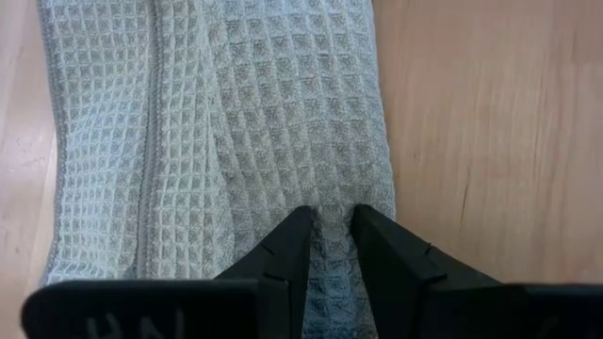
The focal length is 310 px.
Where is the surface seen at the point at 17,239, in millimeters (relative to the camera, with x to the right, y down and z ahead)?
(-157, 37, 165)

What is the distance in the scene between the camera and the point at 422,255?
0.071 metres

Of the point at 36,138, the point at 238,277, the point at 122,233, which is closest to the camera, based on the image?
the point at 238,277

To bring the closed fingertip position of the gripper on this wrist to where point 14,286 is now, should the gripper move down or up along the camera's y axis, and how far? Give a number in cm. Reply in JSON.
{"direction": "down", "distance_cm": 4.3}

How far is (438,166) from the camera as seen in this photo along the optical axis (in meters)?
0.098

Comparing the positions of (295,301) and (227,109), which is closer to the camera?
(295,301)

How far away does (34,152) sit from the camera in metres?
0.164

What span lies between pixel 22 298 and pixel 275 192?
162 mm

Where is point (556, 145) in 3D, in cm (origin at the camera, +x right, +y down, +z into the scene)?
(7.4, -0.8, 8.8)

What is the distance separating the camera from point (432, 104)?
0.328 ft

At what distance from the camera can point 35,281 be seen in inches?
6.23

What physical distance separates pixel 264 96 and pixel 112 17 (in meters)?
0.097

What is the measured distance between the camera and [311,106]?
0.104 meters

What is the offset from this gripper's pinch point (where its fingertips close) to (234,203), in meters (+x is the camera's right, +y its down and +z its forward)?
(-0.035, -0.008, 0.000)

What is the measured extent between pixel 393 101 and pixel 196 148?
0.260 ft

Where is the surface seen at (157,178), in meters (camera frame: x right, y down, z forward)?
(-0.063, 0.002, 0.130)

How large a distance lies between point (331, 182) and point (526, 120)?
0.204 feet

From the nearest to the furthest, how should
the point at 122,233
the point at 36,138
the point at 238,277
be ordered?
the point at 238,277, the point at 122,233, the point at 36,138

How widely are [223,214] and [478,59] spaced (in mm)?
100

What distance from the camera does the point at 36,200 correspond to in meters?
0.161

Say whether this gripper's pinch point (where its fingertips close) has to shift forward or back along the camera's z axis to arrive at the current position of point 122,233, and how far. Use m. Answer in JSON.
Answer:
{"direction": "forward", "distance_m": 0.022}

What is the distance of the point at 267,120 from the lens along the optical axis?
107 mm

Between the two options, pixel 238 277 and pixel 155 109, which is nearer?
pixel 238 277

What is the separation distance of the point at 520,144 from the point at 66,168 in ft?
0.627

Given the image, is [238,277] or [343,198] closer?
[238,277]

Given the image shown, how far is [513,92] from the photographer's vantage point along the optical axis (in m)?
0.092

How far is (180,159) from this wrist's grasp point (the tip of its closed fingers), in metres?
0.069
